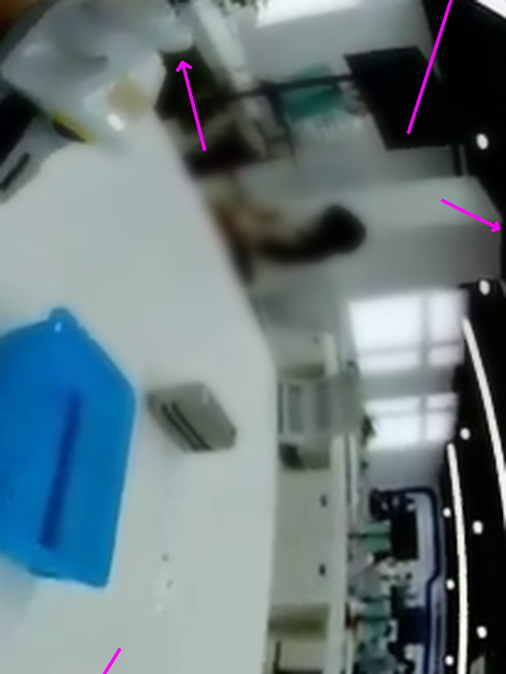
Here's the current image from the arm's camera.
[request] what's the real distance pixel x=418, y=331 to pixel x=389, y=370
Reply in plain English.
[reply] Pixel x=418, y=331 and pixel x=389, y=370 sit about 69 centimetres from each other.
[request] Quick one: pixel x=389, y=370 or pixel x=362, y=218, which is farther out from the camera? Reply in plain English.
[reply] As for pixel x=362, y=218 and pixel x=389, y=370, the farther away is pixel x=389, y=370.
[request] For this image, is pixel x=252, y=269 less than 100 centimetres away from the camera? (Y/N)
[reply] N
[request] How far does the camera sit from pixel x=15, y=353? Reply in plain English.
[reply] The camera depth at pixel x=15, y=353 is 32 centimetres.
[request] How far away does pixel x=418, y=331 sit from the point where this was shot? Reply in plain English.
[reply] The camera depth at pixel x=418, y=331 is 619 centimetres.
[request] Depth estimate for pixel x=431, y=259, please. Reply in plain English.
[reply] The camera depth at pixel x=431, y=259 is 446 centimetres.
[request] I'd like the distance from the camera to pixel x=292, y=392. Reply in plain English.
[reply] The camera depth at pixel x=292, y=392 is 336 centimetres.
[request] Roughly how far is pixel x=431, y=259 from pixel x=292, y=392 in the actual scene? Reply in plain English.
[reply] A string stretched from pixel x=431, y=259 to pixel x=292, y=392 would measure 207 centimetres.
